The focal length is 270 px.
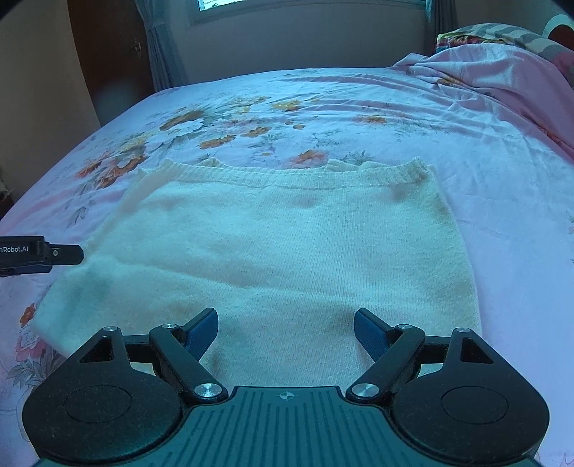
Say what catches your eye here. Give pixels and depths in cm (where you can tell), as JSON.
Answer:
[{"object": "colourful pillow", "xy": [502, 36]}, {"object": "garment", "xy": [272, 236], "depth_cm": 22.9}, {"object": "bedsheet", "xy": [358, 107], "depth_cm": 46.1}, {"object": "dark door", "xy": [107, 54], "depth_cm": 144.4}, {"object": "crumpled pink blanket", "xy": [484, 75], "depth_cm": 44.0}]

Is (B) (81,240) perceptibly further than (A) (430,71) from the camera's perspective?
No

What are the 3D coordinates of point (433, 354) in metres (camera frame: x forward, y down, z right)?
(0.081, 0.038, 0.053)

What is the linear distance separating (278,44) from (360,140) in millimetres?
1570

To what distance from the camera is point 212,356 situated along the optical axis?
0.519 ft

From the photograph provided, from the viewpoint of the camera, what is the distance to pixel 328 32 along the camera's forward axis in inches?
50.33

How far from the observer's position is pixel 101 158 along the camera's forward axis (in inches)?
20.24

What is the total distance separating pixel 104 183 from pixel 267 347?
0.443 meters

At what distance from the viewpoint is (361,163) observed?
12.13 inches

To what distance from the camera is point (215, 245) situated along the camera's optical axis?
0.744ft

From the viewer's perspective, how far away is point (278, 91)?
62.9cm

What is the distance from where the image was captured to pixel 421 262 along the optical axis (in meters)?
0.189

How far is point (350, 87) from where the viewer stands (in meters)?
0.593

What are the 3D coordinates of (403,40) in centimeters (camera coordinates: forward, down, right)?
(120.1, -132.4, 74.1)

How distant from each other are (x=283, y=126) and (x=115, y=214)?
11.87 inches

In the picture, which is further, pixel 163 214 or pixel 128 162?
pixel 128 162

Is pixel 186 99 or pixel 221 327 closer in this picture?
pixel 221 327

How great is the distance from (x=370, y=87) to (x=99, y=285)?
2.329ft
